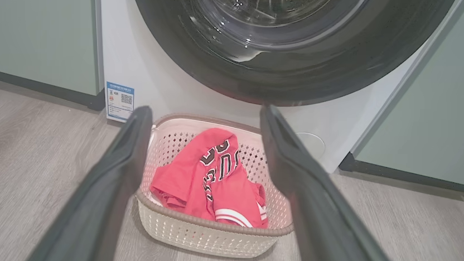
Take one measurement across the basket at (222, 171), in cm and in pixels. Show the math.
Real span ~ 25.9 cm
Edges: (205, 253), (233, 123)
Apparent span = sqrt((233 - 205)**2 + (253 - 123)**2) = 133 px
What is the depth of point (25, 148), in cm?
63.8
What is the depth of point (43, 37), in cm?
60.7
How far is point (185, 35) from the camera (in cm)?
50.8
